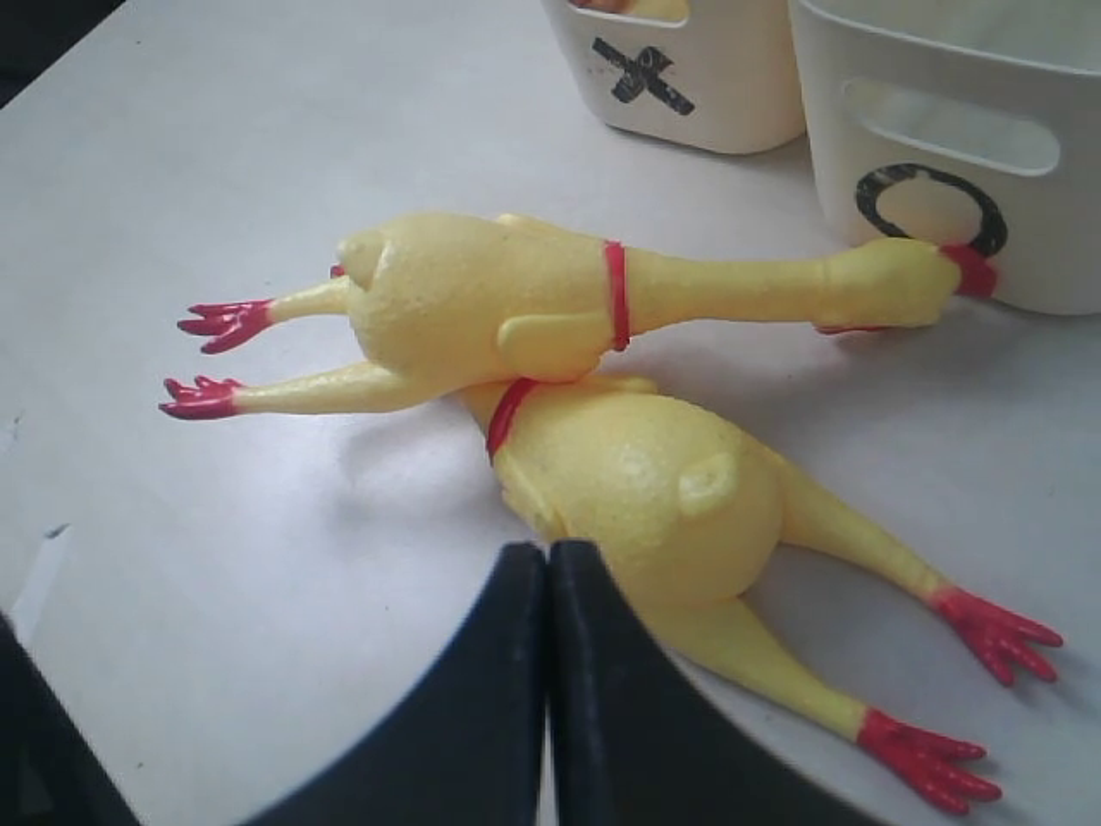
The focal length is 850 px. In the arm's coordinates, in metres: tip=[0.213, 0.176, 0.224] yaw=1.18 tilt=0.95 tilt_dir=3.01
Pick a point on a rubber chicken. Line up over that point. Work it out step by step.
Rubber chicken: at (621, 465)
Where the gripper would land: (747, 787)
Error right in the picture ≈ -0.026 m
Error up in the picture ≈ 0.102 m
Picture right, in the arm's axes = (cos(yaw), sin(yaw)) = (cos(1.18), sin(1.18)) = (0.381, 0.925)
Picture up, in the arm's axes = (-sin(yaw), cos(yaw)) = (-0.925, 0.381)
Move = error right × picture right + error up × picture up = -0.026 × (0.381, 0.925) + 0.102 × (-0.925, 0.381) = (-0.104, 0.015) m
Goal = tip + move = (0.213, 0.176) + (-0.104, 0.015) = (0.109, 0.191) m
Length of the move = √((-0.104)² + 0.015²) = 0.105 m
Lined up already (within 0.02 m)? 0.105 ≥ 0.02, so no
